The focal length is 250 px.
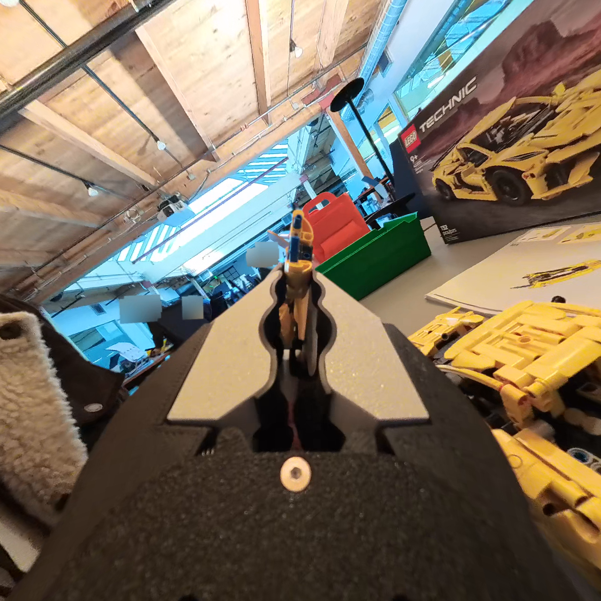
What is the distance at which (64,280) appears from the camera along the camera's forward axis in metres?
4.903

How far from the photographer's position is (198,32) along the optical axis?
282.0 cm

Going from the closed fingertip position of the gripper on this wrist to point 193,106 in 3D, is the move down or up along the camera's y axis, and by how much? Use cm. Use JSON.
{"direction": "up", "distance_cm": 286.5}

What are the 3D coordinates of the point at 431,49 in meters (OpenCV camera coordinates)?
(2.208, -4.219, 4.241)

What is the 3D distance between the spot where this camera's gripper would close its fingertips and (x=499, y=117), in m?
0.437

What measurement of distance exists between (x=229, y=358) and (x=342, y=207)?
114.0 centimetres

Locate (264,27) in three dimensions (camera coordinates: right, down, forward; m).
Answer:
(-0.417, -3.151, 2.909)

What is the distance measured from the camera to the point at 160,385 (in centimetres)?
7.2

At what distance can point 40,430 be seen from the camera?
0.633ft

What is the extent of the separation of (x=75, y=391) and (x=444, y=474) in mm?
349

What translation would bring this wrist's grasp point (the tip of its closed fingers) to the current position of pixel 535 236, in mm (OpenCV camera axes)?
(343, -79, 215)

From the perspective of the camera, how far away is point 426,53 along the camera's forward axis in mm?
4272

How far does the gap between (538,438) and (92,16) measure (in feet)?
12.051

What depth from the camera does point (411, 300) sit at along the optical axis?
17.13 inches

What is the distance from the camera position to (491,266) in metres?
0.364

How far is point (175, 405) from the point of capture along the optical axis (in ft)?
0.219

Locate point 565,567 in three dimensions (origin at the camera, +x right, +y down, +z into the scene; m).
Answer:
(0.116, 0.116, 0.110)

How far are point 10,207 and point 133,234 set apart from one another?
1.871 m

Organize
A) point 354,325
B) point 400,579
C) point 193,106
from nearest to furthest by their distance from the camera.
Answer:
point 400,579 < point 354,325 < point 193,106

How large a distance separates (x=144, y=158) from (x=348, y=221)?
448.6cm

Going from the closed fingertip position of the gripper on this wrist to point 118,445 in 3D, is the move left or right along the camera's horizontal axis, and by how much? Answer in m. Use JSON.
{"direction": "left", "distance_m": 0.041}

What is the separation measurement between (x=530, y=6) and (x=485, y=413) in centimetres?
45.0

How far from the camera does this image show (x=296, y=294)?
0.463ft

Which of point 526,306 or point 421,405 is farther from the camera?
point 526,306

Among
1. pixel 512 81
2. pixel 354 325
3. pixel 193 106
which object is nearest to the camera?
pixel 354 325

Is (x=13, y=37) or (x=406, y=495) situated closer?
(x=406, y=495)

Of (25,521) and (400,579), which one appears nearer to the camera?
(400,579)
